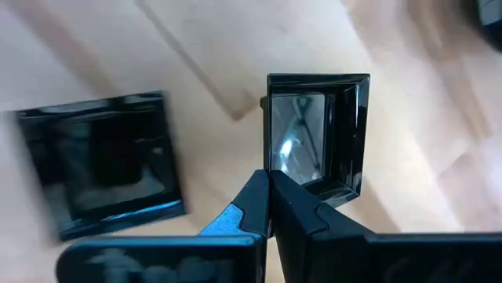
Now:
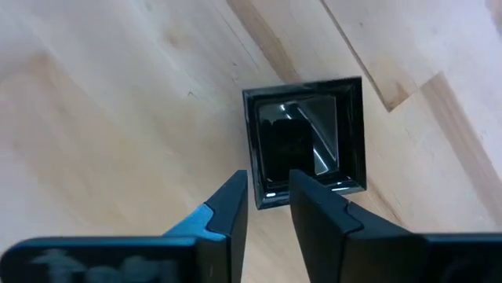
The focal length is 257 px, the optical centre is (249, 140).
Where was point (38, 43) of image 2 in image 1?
out of view
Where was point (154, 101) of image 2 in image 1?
out of view
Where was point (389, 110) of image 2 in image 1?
[237, 118]
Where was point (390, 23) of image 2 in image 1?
[227, 21]
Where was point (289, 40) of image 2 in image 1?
[98, 46]
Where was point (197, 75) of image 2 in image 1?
out of view
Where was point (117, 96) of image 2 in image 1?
out of view
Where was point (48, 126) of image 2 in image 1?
out of view
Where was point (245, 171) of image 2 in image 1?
on the gripper
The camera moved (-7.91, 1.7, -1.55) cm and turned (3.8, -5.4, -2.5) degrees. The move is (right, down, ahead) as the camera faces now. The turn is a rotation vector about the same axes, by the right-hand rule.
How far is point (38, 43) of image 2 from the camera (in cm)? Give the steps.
Match in image 1: out of view, so can't triangulate
Depth by eye ≈ 12.5 cm
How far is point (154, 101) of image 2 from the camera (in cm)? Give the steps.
Match in image 1: out of view, so can't triangulate
Depth by eye ≈ 13.7 cm
